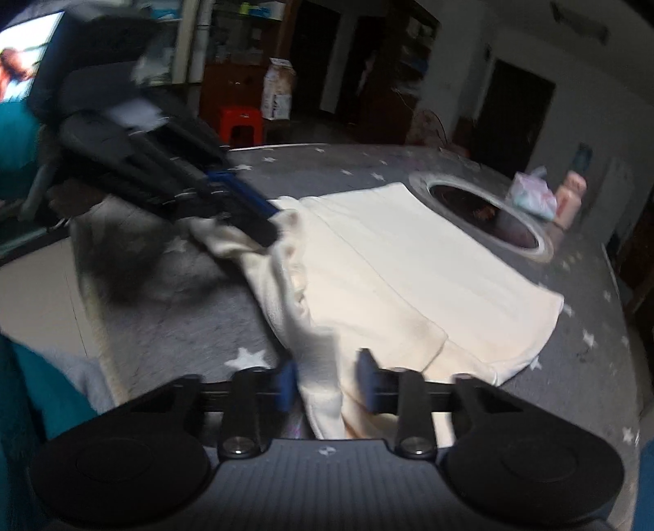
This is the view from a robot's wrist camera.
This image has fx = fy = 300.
| camera-to-pixel (480, 340) distance | 22 cm. |
| closer: pixel (177, 56) or pixel (271, 388) | Pixel (271, 388). |
| pixel (384, 380) depth from viewpoint | 10 cm. |
